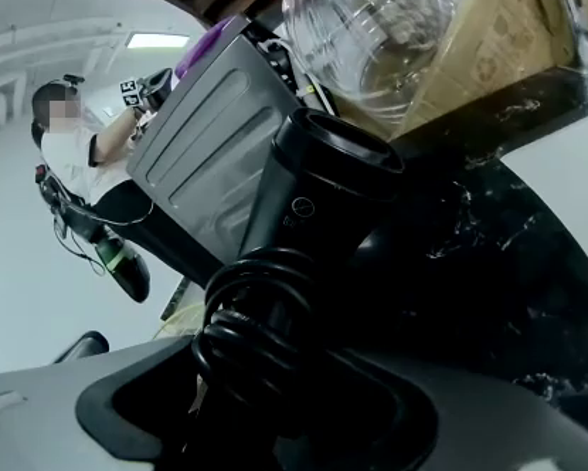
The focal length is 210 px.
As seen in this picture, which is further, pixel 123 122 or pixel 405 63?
pixel 123 122

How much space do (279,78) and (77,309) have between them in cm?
174.3

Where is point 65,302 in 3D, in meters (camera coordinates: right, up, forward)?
(-1.481, -0.482, 0.906)

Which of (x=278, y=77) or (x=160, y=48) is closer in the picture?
(x=278, y=77)

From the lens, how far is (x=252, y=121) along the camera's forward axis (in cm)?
38.1

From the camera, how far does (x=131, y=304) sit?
1.30m

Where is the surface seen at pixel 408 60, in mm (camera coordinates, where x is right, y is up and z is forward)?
(160, 224, 222)

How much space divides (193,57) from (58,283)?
5.407 feet

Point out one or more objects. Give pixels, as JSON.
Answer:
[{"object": "matte black hair dryer", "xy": [308, 196]}]

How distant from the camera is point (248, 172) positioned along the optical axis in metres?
0.46

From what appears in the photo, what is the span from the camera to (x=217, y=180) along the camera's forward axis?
1.590 feet

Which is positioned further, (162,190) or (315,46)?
(162,190)

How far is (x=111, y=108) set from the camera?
4.844 feet

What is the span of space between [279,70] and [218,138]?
0.18 meters

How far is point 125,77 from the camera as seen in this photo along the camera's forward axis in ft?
5.53

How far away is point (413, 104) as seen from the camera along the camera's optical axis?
0.773 feet

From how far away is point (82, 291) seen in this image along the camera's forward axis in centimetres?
102.8

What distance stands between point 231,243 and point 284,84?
1.497 feet
